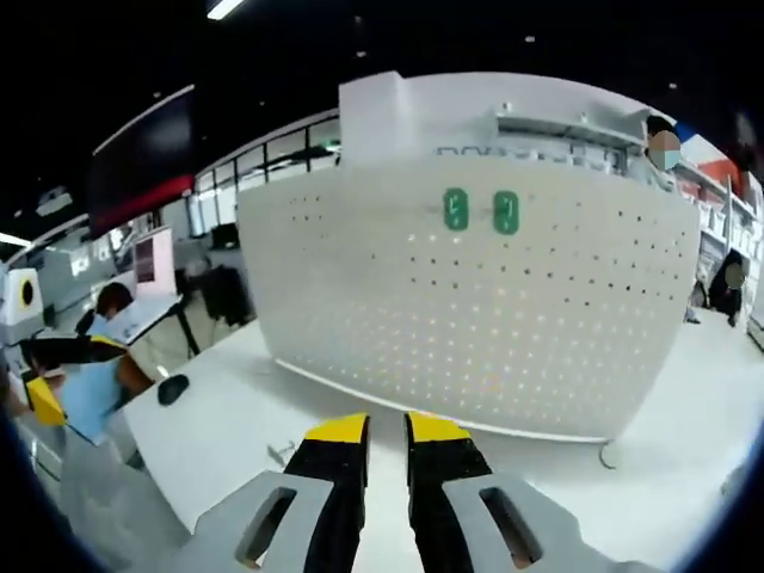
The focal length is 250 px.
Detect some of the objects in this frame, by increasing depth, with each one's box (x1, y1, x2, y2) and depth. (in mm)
1. green pegboard hook: [493, 191, 519, 235]; 219 mm
2. white pegboard: [239, 158, 700, 440]; 237 mm
3. green pegboard hook: [443, 187, 469, 232]; 245 mm
4. black office chair: [199, 266, 248, 326]; 2381 mm
5. computer monitor: [211, 223, 240, 249]; 2459 mm

